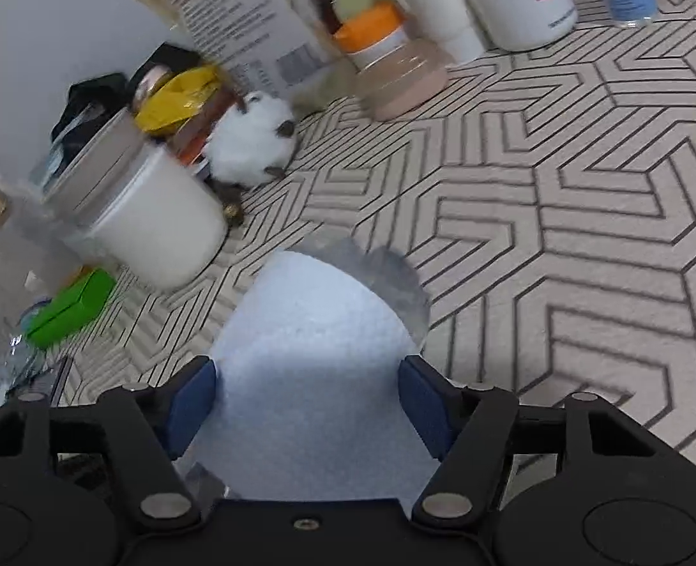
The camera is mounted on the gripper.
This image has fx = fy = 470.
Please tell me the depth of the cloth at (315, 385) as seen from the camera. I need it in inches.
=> 5.1
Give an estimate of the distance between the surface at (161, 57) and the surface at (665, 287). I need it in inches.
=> 23.5
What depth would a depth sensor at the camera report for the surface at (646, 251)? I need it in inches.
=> 6.4
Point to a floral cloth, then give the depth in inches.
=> not in frame
